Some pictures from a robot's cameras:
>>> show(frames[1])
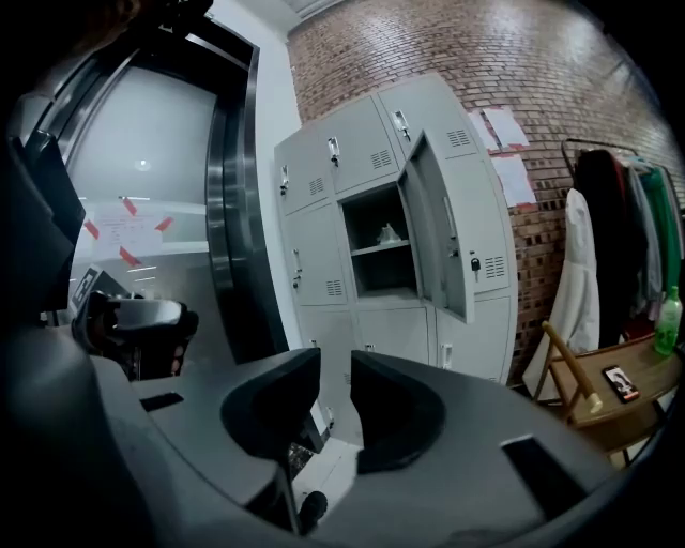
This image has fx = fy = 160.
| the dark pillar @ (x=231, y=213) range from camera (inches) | 27.2 |
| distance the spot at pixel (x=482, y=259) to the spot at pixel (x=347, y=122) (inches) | 29.8 |
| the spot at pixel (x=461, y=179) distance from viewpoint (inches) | 16.3 |
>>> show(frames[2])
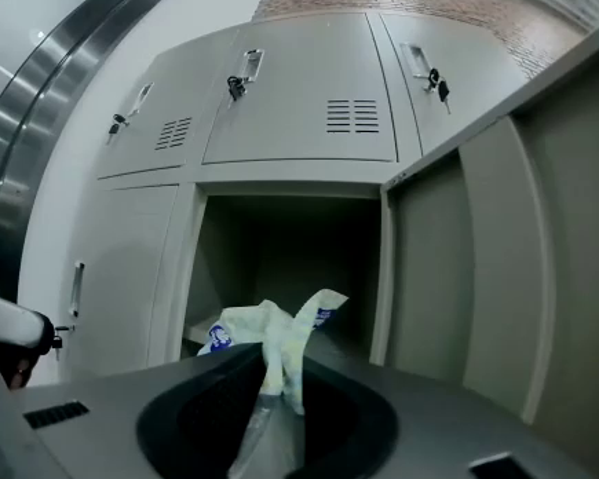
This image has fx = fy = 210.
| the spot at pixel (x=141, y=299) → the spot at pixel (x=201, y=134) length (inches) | 10.6 |
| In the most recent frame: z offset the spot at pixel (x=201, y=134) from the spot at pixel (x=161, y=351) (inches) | 2.7 |
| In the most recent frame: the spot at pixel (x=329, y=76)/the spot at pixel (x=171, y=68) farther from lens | spot at pixel (x=171, y=68) |
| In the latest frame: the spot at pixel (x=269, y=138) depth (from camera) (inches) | 10.5 |
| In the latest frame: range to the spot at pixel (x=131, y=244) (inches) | 10.4 |
